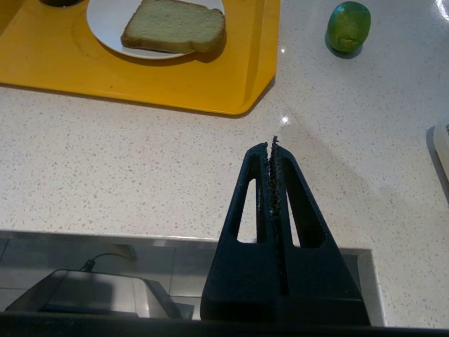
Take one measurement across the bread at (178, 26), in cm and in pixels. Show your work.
True size ≈ 13.7 cm
Opposite edges: (129, 21), (224, 31)
Size in the image = √((224 − 129)² + (31 − 21)²) = 96 px
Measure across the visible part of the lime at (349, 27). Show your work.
True size ≈ 6.1 cm
Opposite edges: (328, 22), (369, 32)
Size in the image = √((369 − 328)² + (32 − 22)²) = 42 px
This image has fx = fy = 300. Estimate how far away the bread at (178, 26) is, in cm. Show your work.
Distance = focal length × true size ÷ size in the image = 300 × 13.7 ÷ 96 = 42.8 cm
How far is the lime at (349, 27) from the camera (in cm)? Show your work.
Distance = focal length × true size ÷ size in the image = 300 × 6.1 ÷ 42 = 43.6 cm
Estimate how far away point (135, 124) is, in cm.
38.4
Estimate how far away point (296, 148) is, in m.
0.393
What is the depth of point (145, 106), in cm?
39.8
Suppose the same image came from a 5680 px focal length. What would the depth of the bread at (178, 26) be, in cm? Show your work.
Distance = focal length × true size ÷ size in the image = 5680 × 13.7 ÷ 96 = 810.6 cm
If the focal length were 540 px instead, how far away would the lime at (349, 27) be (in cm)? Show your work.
Distance = focal length × true size ÷ size in the image = 540 × 6.1 ÷ 42 = 78.4 cm
